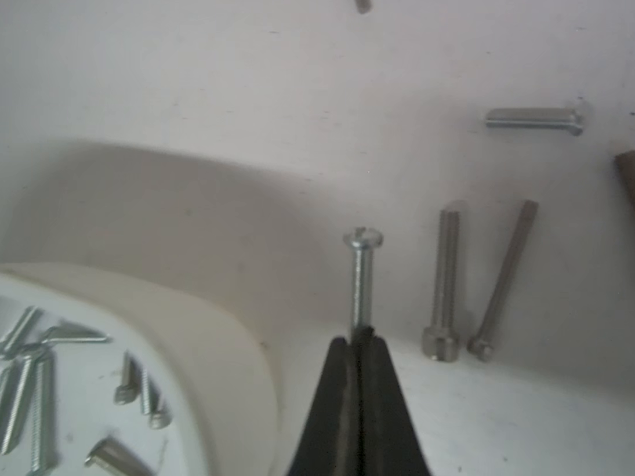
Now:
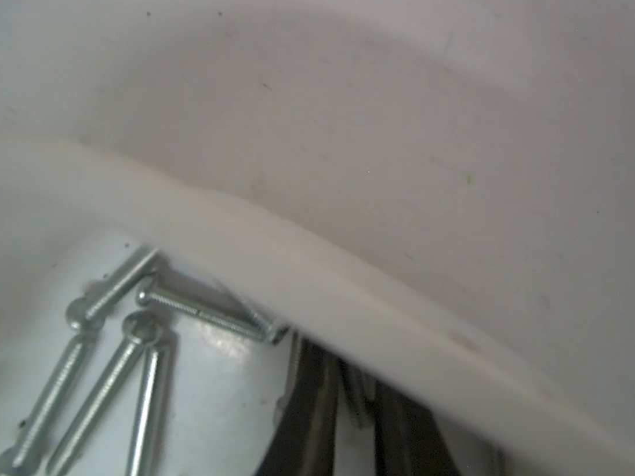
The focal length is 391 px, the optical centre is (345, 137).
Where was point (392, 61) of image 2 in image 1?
[137, 161]
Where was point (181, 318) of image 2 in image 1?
[57, 343]
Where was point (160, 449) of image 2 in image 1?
[53, 421]
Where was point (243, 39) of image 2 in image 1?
[66, 178]
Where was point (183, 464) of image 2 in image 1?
[66, 426]
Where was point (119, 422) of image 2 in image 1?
[32, 411]
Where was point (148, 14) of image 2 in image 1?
[22, 182]
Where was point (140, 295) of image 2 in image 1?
[32, 334]
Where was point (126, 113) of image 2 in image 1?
[18, 238]
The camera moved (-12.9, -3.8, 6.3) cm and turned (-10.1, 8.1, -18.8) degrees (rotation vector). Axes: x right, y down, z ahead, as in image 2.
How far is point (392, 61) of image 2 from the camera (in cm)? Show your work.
In image 1: (137, 161)
Lens distortion: small
With the camera's turn undone = (137, 161) rotated by (10.1, -8.1, 18.8) degrees = (71, 6)
Parallax in x = 71 - 392 = -321 px
Pixels from centre = 71 - 345 = -274 px
Depth = (focal length * move right - pixels from centre * move ahead) / parallax = (391 * (-12.9) - (-274) * 6.3) / (-321) = (-5043.9 - (-1726.2)) / (-321) = -3317.7 / (-321) = 10.3 cm
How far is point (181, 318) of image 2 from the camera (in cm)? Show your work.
In image 1: (57, 343)
Lens distortion: small, but non-square pixels can throw off triangulation
Depth ≈ 9.9 cm
